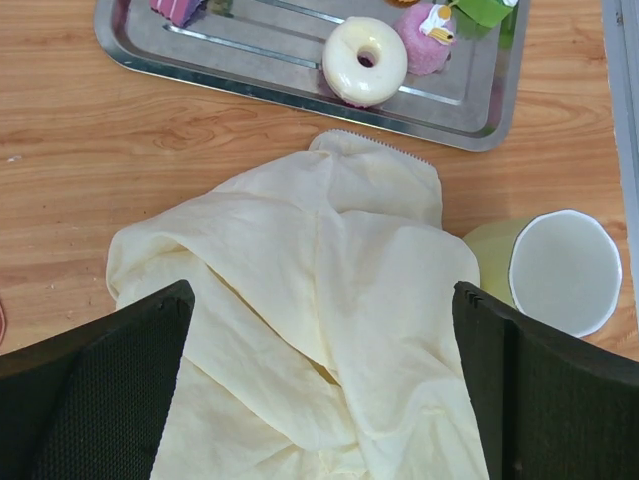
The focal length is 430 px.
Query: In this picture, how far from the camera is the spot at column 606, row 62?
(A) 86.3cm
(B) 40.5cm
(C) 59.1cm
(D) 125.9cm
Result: B
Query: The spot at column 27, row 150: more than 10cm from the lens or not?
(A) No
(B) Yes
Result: B
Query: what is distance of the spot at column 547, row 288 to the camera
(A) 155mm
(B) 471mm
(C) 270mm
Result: C
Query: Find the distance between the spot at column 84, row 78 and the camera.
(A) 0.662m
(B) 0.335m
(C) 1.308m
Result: B
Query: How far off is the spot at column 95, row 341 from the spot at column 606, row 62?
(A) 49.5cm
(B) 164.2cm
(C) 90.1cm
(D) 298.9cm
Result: A
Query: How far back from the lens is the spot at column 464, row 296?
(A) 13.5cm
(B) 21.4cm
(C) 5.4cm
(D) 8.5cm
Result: A
